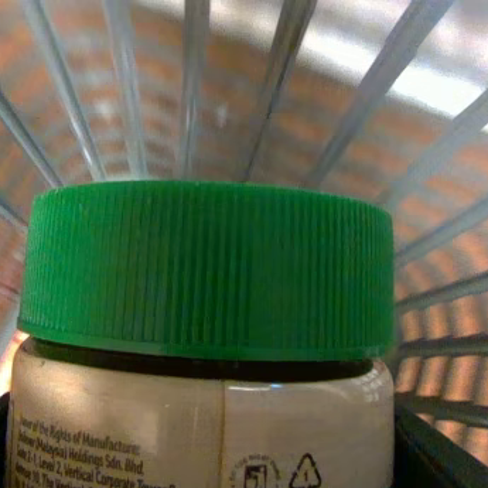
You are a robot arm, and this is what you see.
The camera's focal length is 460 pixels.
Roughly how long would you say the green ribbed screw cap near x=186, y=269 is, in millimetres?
Maybe 60 mm.
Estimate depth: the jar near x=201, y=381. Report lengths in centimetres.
Roughly 6.2 cm from the viewpoint.
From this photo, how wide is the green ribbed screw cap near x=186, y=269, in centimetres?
2.4 cm or so.
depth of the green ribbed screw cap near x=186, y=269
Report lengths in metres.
I'd say 0.063 m.
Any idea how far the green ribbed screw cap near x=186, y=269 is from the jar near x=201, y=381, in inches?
The distance is about 0.6 in.
